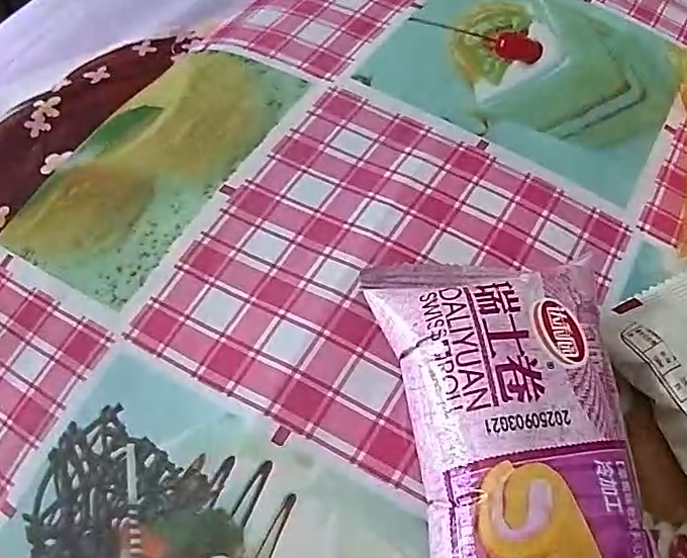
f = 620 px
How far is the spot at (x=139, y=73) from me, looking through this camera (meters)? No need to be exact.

0.25 m

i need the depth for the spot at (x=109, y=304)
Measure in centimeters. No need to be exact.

19 cm

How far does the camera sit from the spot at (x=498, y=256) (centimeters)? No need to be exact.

19 cm

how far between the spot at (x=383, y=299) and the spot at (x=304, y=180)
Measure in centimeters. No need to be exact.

7 cm

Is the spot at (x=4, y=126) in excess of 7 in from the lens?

yes

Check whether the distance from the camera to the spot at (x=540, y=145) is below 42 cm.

yes

